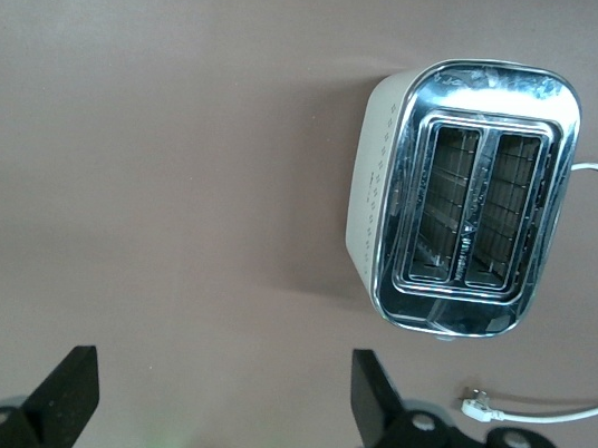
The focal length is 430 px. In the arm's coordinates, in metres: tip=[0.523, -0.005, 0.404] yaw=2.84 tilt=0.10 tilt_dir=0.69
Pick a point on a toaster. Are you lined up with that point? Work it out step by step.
Toaster: pixel (469, 140)
Where the gripper would land: (262, 185)
Error right in the image ≈ 0.185 m
Error up in the image ≈ 0.067 m
Image right, in the arm's axes = (cos(yaw), sin(yaw)) = (cos(2.84), sin(2.84)) = (-0.955, 0.297)
Image up, in the arm's axes = (-sin(yaw), cos(yaw)) = (-0.297, -0.955)
Move = error right * image right + error up * image up = 0.185 * (-0.955, 0.297) + 0.067 * (-0.297, -0.955) = (-0.197, -0.009) m
Goal = tip + move = (0.523, -0.005) + (-0.197, -0.009) = (0.326, -0.014) m
Distance to move = sqrt((-0.197)^2 + (-0.009)^2) = 0.197 m
Lined up (within 0.02 m)? 0.197 >= 0.02, so no
